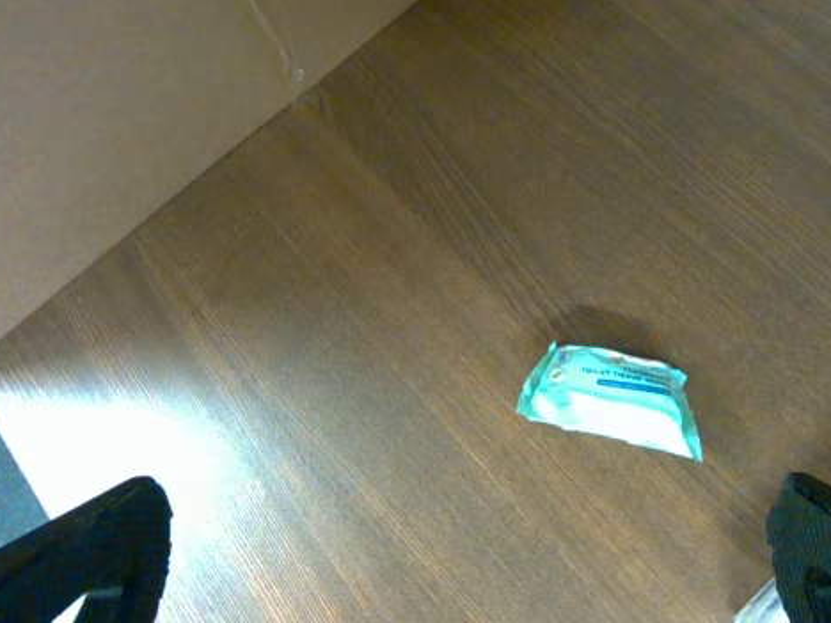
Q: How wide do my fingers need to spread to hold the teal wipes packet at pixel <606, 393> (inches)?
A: Approx. 2.3 in
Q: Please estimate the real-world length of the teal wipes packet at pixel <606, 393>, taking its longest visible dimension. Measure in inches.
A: Approx. 4.4 in
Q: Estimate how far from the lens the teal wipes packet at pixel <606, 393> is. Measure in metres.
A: Approx. 0.388 m
